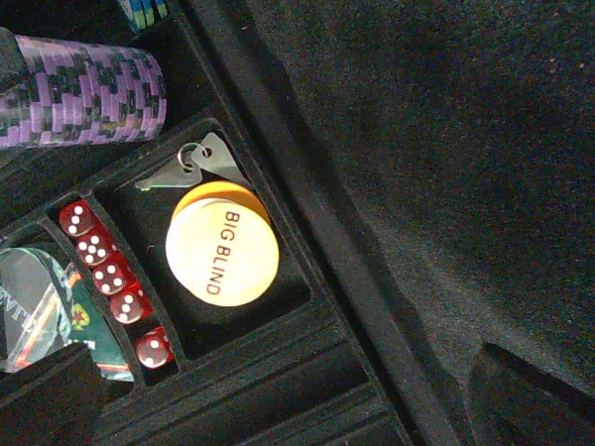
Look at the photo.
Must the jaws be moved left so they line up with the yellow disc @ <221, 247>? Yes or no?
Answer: yes
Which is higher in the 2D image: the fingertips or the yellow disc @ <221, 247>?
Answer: the yellow disc @ <221, 247>
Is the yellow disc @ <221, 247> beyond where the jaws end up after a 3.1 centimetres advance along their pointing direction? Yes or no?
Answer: yes
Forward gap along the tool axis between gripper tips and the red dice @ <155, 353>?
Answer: about 6.7 centimetres
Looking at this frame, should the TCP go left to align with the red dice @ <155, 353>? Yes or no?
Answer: yes
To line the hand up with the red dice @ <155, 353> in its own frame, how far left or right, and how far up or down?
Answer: left by 6.0 centimetres, down by 6.2 centimetres
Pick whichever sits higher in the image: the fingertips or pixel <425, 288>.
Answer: pixel <425, 288>
